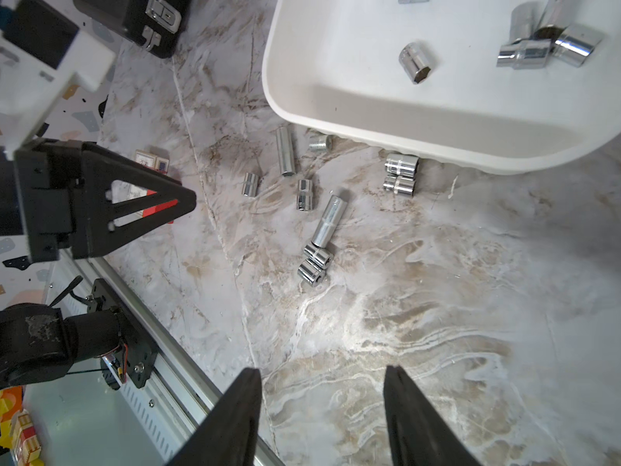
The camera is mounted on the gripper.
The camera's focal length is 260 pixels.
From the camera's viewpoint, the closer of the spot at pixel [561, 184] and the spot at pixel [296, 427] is the spot at pixel [561, 184].
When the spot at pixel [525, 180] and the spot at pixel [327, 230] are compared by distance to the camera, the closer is the spot at pixel [525, 180].
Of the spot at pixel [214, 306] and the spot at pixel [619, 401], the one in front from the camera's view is the spot at pixel [619, 401].
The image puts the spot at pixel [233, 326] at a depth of 0.326 metres.
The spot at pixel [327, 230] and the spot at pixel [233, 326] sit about 0.172 metres from each other.
